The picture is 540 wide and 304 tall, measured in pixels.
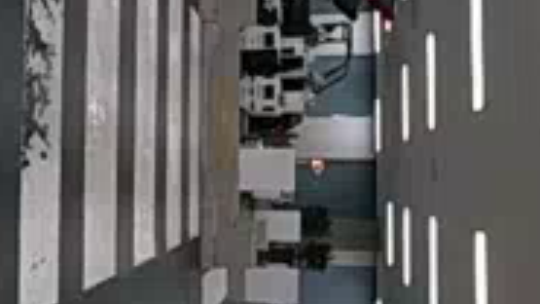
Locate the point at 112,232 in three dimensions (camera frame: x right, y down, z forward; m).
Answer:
(-0.918, 0.470, 3.604)

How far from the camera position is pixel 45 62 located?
8.745 ft

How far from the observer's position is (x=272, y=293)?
10.870m

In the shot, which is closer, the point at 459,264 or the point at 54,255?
the point at 54,255

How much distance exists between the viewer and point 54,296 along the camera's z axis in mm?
2750

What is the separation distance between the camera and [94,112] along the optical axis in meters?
3.324

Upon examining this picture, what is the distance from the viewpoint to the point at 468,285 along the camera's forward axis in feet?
22.912

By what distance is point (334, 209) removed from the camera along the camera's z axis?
554.67 inches

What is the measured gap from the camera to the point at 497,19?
5.951 meters

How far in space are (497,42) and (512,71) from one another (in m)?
0.524

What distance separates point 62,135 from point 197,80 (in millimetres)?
3591

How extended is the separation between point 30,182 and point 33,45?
0.579 m

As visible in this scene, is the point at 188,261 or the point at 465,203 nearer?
the point at 188,261

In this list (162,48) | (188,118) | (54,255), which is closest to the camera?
(54,255)

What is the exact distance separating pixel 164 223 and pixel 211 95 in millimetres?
2346

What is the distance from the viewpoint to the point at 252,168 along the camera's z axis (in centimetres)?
897.9

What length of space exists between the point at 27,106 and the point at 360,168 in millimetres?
11936

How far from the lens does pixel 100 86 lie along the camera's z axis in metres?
3.399

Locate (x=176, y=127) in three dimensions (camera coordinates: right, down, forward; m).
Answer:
(-0.810, -0.212, 5.406)

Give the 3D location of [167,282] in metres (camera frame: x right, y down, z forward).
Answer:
(-0.831, 1.050, 5.074)

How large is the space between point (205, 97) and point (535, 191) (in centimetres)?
328.0

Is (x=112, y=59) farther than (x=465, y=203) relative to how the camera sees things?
No

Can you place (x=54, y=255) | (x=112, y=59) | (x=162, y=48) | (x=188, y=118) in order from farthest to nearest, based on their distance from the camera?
(x=188, y=118) → (x=162, y=48) → (x=112, y=59) → (x=54, y=255)
